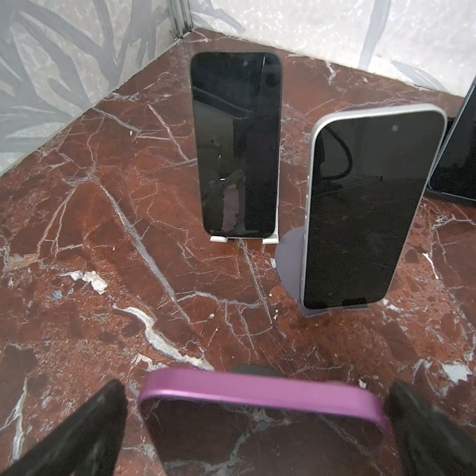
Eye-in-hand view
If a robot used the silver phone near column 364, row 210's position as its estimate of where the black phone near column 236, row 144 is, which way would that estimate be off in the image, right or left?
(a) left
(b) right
b

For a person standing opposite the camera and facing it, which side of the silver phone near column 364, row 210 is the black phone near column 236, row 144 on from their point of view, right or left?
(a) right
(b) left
a

